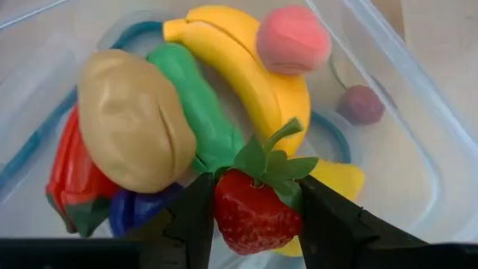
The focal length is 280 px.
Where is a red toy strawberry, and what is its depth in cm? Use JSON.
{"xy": [258, 191], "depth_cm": 8.5}
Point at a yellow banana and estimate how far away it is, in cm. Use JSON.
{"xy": [216, 31], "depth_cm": 13.8}
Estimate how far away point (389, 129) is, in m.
0.181
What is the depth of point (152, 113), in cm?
9.6
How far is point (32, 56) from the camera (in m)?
0.166
